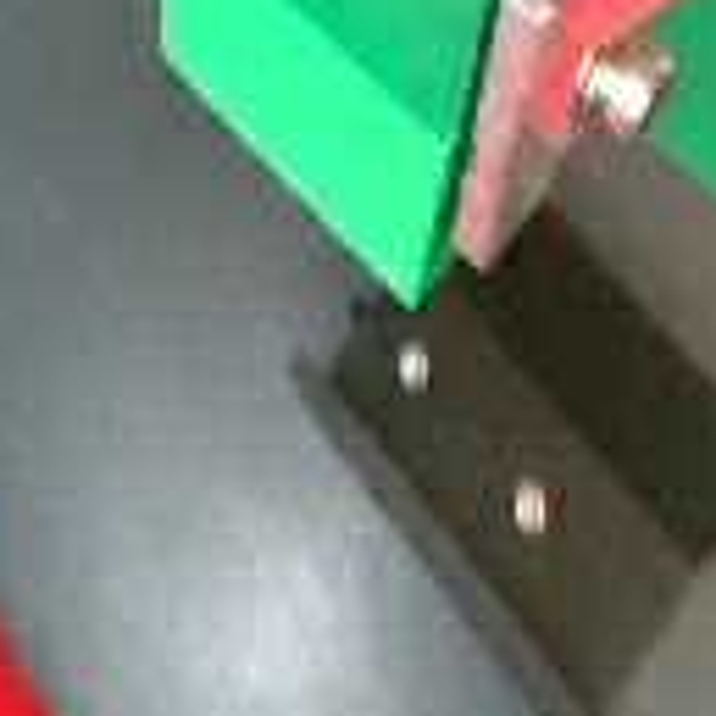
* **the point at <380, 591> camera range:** 29.9 centimeters
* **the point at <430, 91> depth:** 13.3 centimeters
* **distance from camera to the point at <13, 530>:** 30.8 centimeters
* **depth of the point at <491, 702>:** 29.3 centimeters
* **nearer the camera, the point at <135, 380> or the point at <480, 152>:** the point at <480, 152>
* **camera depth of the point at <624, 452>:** 28.9 centimeters
